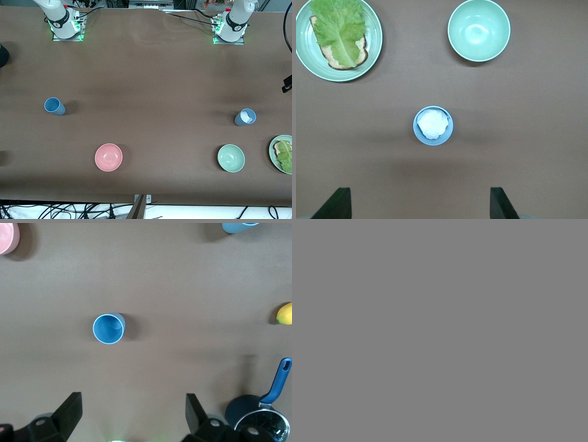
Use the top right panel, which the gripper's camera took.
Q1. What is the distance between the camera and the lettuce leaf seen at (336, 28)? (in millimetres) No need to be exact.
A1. 503 mm.

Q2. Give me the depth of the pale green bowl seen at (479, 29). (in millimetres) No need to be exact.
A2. 542 mm.

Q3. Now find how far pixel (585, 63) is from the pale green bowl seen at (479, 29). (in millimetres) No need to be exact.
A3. 273 mm.

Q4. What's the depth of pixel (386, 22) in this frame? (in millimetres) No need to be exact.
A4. 541 mm.

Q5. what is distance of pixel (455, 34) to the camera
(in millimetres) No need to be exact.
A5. 532 mm.

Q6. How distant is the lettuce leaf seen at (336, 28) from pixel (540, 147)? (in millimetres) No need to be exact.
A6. 551 mm.

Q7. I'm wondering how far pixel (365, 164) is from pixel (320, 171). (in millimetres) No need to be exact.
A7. 112 mm.

